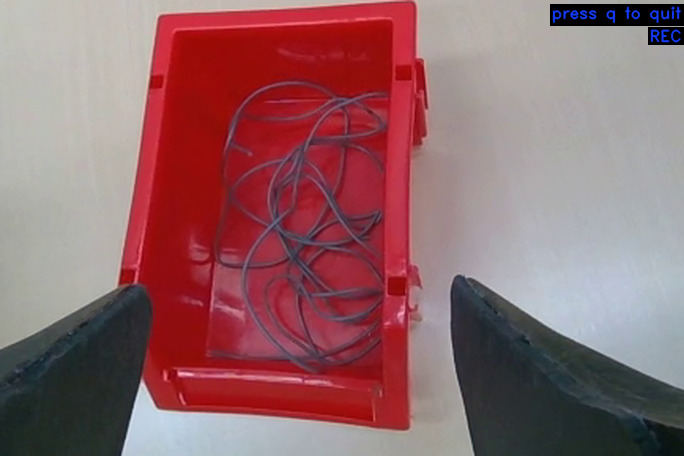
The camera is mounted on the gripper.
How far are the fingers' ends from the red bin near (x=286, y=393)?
5.2 inches
